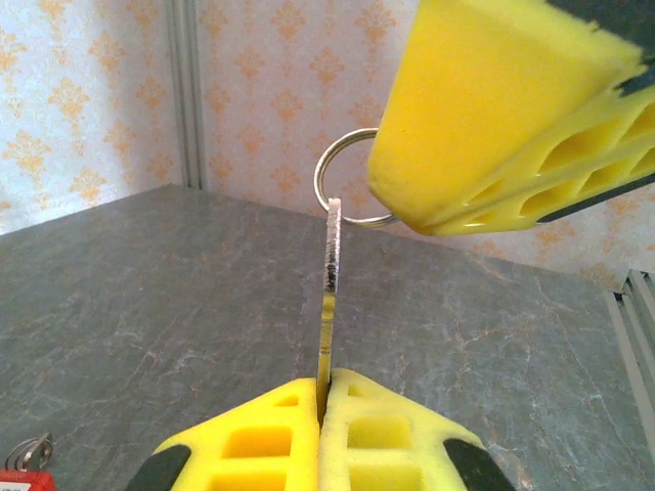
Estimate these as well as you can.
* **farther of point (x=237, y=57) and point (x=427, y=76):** Point (x=237, y=57)
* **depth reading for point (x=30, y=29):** 0.500 m
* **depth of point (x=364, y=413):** 0.072 m
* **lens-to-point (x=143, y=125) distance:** 0.679 m
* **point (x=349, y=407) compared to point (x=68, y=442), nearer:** Point (x=349, y=407)
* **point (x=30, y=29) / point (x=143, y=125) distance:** 0.201 m
